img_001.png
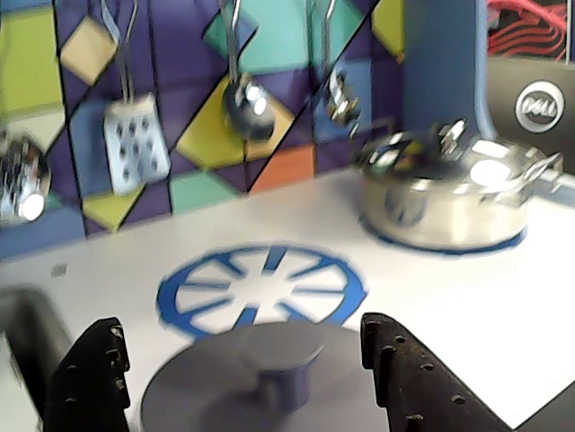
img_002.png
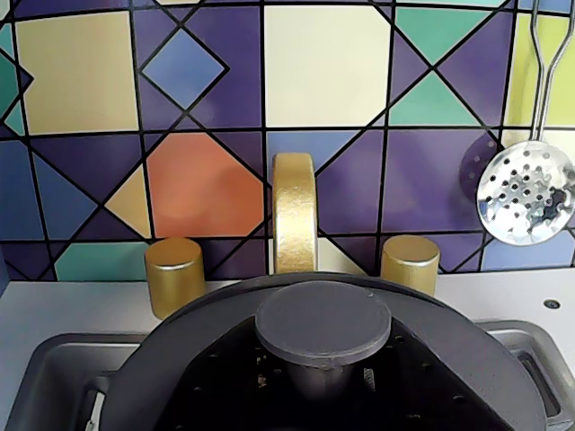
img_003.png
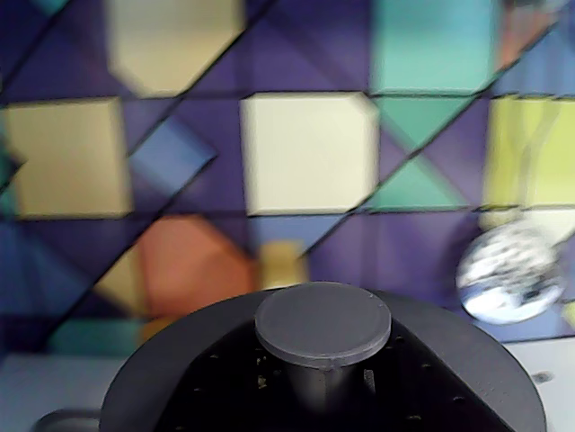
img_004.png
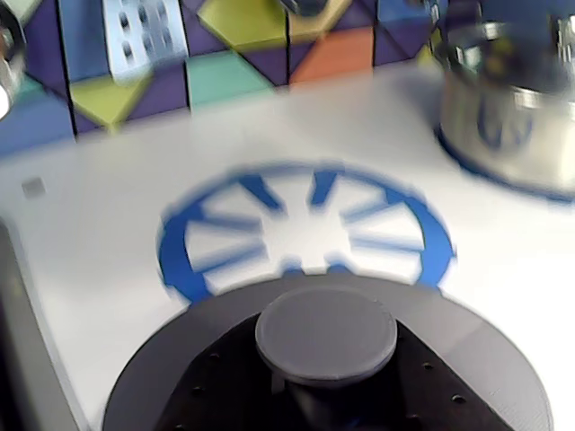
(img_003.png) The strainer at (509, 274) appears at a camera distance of thirty-one centimetres.
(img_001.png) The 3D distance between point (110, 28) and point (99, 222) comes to twelve centimetres.
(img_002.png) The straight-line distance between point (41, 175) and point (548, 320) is twenty-eight centimetres.
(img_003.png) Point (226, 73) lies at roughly twenty-eight centimetres from the camera.
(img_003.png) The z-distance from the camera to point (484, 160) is thirty centimetres.
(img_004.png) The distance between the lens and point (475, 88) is twenty-two centimetres.
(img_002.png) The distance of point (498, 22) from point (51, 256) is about twenty-seven centimetres.
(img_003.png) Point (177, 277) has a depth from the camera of thirty-one centimetres.
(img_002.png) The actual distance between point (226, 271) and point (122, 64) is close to thirteen centimetres.
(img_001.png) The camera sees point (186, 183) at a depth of thirty-nine centimetres.
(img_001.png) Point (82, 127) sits thirty-five centimetres from the camera.
